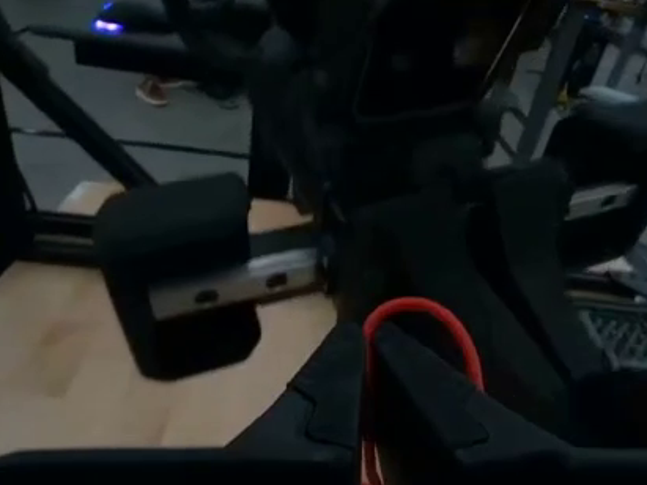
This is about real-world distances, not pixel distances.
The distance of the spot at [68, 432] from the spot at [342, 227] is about 0.34 m.
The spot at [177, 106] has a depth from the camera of 3.04 m.
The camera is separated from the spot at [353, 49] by 0.14 m.
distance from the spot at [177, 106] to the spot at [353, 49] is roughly 3.13 m
